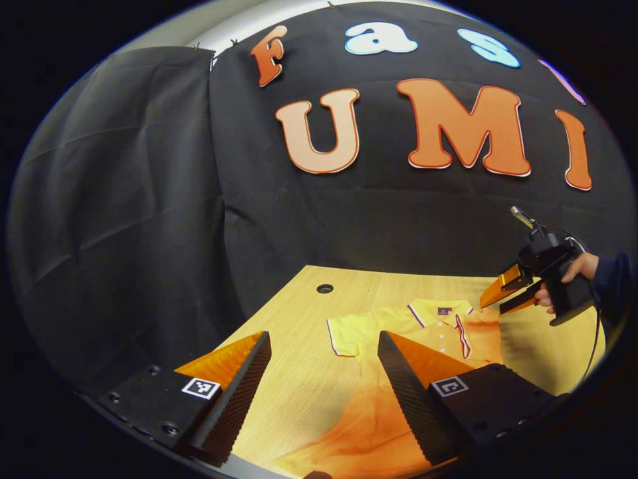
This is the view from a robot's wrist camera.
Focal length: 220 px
the spot at pixel (490, 172) distance from lens = 42.4 centimeters
farther of the spot at pixel (387, 196) and the spot at pixel (462, 327) = The spot at pixel (387, 196)
the spot at pixel (174, 320) camera depth = 61.2 centimeters
more distant of the spot at pixel (488, 225) / the spot at pixel (242, 134) = The spot at pixel (242, 134)
